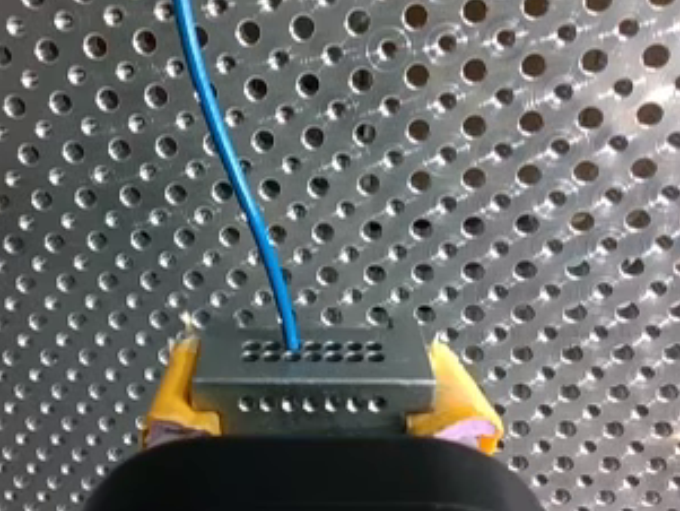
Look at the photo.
- Work out how far the surface at (579, 141) is from the camera's viewpoint. In millimetres, please. Digits only.
= 255
- Can you tell how far the surface at (425, 317) is from the camera? In millimetres, please. Digits only.
= 297
- Does the surface at (394, 1) or the surface at (100, 412) sit farther from the camera?
= surface at (100, 412)
- Can you tell how much farther the camera is from the surface at (665, 471) than from the surface at (597, 145)? In millimetres, please. Digits only.
= 60
